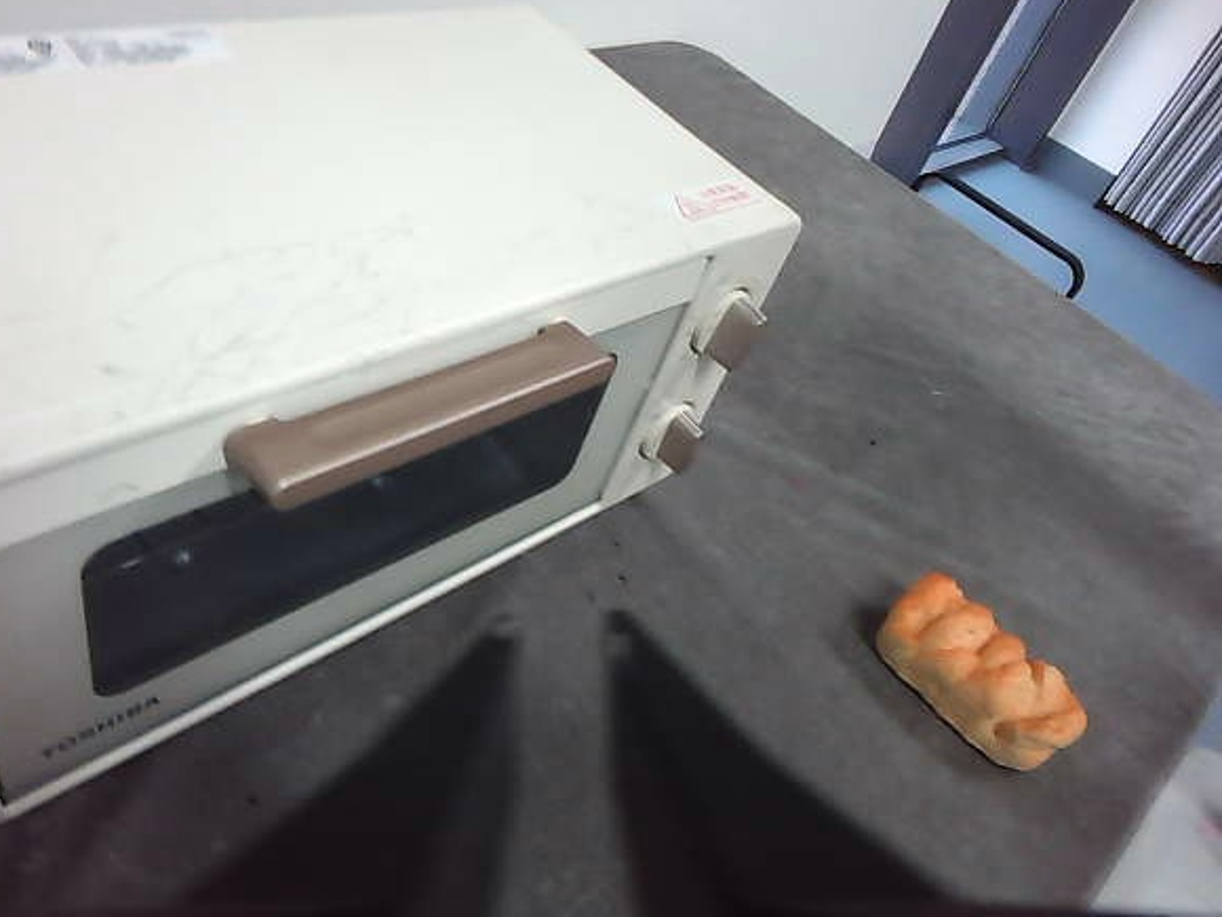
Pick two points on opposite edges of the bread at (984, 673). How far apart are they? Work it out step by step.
Actual span ≈ 5.7 cm
Edges: (944, 719), (1016, 637)
Span in pixels = √((1016 − 944)² + (719 − 637)²) = 109 px
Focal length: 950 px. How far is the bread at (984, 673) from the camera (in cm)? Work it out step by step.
Depth = focal length × actual span / span in pixels = 950 × 5.7 / 109 = 49.7 cm
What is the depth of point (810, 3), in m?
1.36
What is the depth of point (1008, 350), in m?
0.82
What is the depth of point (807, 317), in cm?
77.8
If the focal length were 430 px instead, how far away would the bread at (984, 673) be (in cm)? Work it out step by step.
Depth = focal length × actual span / span in pixels = 430 × 5.7 / 109 = 22.5 cm
